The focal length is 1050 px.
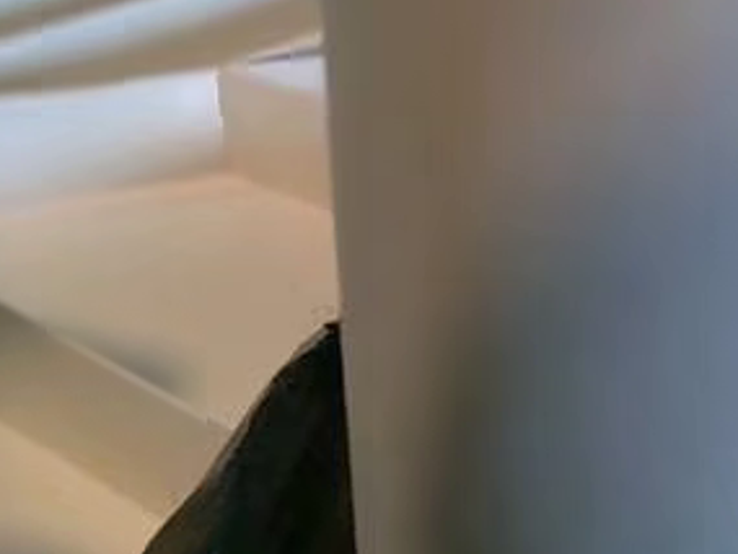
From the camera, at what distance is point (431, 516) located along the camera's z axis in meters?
0.06

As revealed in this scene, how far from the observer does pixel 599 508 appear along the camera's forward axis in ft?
0.17

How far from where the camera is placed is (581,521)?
0.05m

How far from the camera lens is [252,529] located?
0.07 meters

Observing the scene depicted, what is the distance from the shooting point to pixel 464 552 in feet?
0.19

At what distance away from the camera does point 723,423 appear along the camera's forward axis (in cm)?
5.0

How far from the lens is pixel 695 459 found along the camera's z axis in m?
0.05

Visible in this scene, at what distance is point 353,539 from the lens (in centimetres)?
6.7
